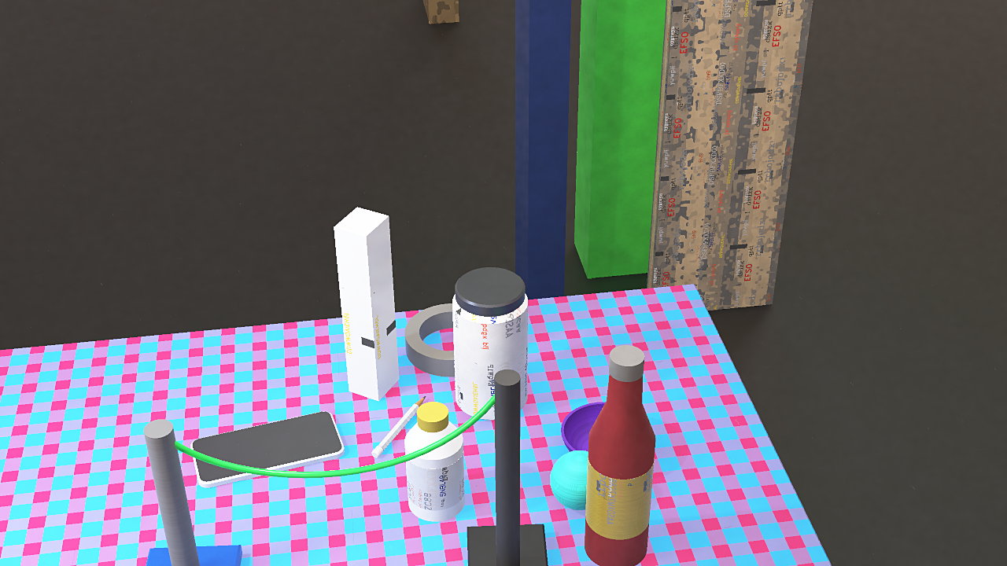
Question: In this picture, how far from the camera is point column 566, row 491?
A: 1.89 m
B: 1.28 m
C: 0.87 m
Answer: B

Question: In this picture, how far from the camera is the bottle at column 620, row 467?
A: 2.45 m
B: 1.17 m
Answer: B

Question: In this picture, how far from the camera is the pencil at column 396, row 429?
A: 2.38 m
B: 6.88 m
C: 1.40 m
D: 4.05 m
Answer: C

